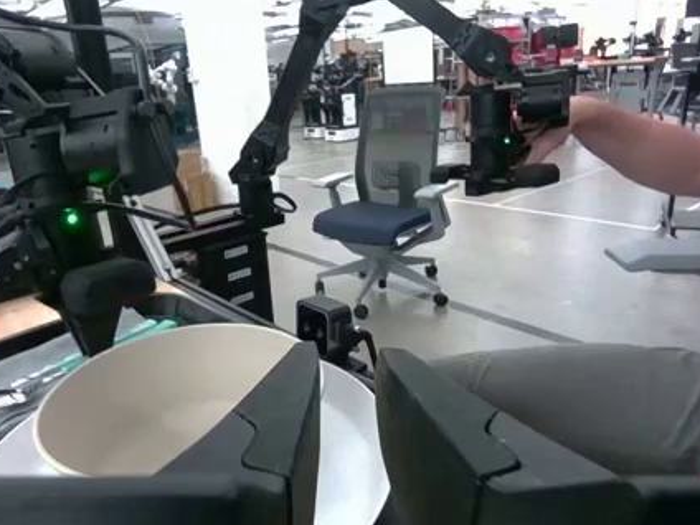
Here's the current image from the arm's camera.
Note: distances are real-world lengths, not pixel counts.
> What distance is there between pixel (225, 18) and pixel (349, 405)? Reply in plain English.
As the crow flies, pixel (225, 18) to pixel (349, 405) is 139.8 inches.
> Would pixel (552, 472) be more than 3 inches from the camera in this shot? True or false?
false
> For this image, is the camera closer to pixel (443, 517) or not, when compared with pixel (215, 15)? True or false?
true
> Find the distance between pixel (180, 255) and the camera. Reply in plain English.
As far as I can tell, pixel (180, 255) is 30.9 inches from the camera.
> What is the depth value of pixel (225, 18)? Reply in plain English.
Seen from the camera, pixel (225, 18) lies at a depth of 133.8 inches.
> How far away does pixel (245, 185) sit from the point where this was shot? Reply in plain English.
From where the picture was taken, pixel (245, 185) is about 34.3 inches away.
